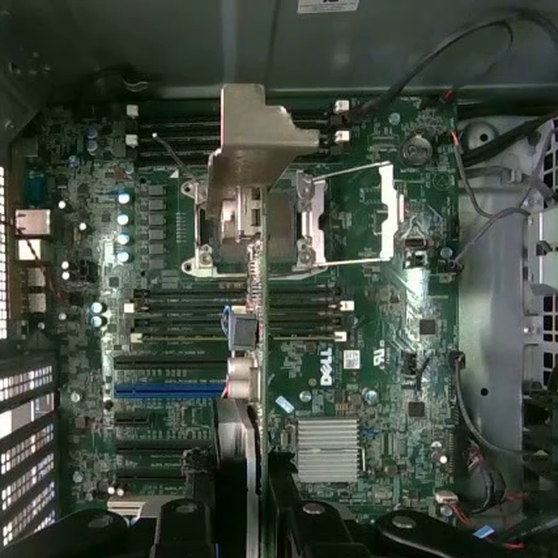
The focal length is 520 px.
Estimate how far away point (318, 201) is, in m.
0.354
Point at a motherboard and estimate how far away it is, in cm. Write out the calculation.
Position in the image: (148, 326)
Edges: (26, 316), (457, 306)
Span in the image = sqrt((457 - 26)^2 + (316 - 306)^2) = 431 px
Real span: about 30.5 cm
Distance from the camera = focal length * real span / span in the image = 520 * 30.5 / 431 = 36.8 cm
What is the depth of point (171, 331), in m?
0.369
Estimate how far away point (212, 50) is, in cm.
30.7
